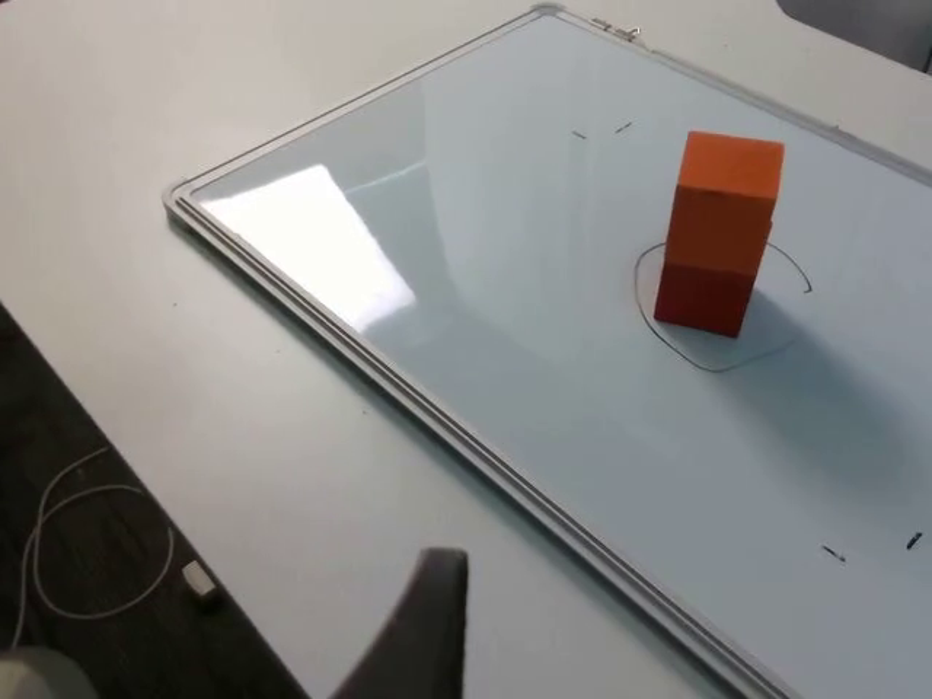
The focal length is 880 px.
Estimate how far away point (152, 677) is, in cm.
127.7
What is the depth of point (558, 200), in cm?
60.8
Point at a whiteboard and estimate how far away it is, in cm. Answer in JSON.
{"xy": [463, 224], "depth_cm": 59.2}
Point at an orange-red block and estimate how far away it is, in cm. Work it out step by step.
Location: (730, 174)
Endpoints: (701, 329), (737, 137)
Apparent span = sqrt((737 - 701)**2 + (329 - 137)**2) = 195 px
Physical span ~ 10.8 cm
Depth = focal length * physical span / apparent span = 880 * 10.8 / 195 = 48.7 cm
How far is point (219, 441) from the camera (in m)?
0.480
